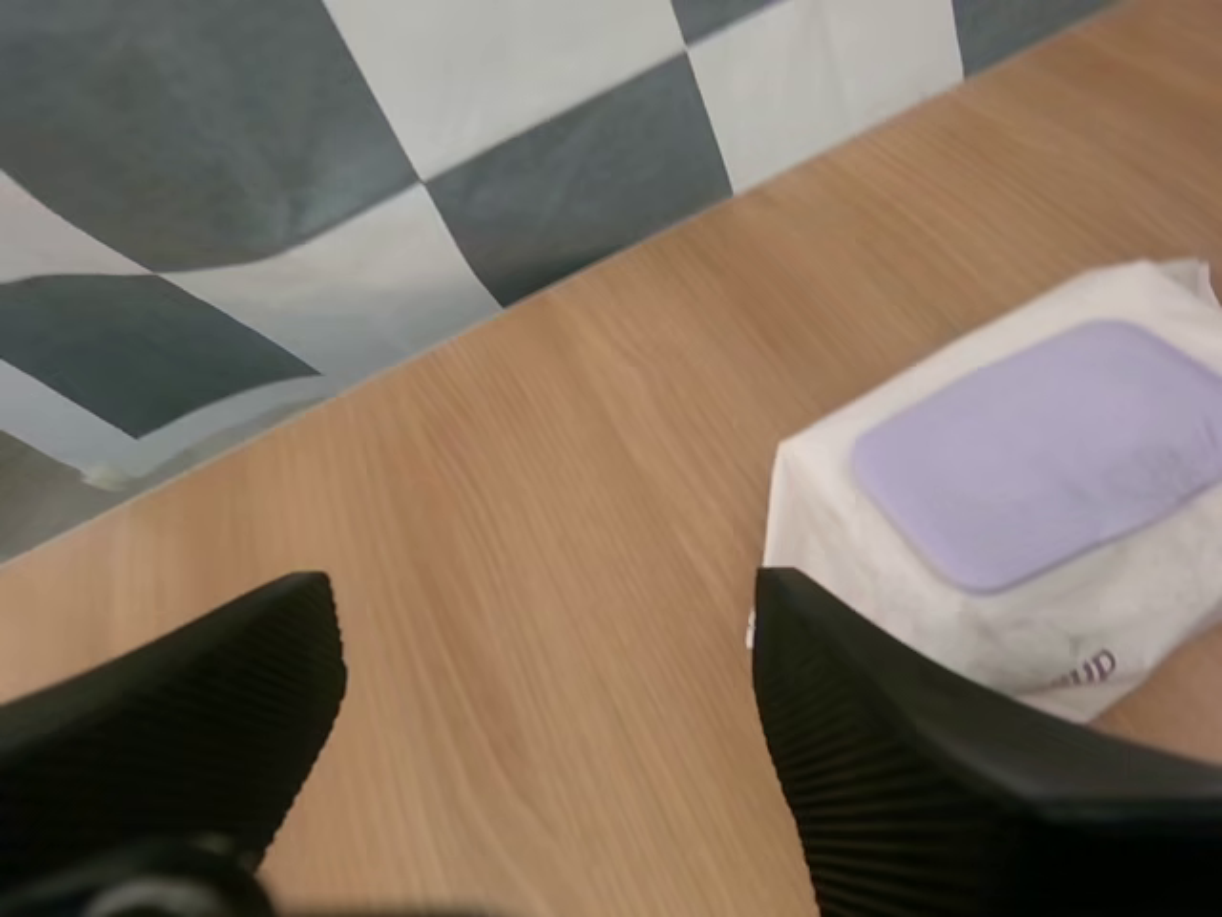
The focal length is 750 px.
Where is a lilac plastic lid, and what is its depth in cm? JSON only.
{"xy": [1072, 444], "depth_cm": 21.6}
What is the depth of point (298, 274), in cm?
38.9
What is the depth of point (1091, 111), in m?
0.399
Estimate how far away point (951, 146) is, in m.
0.411
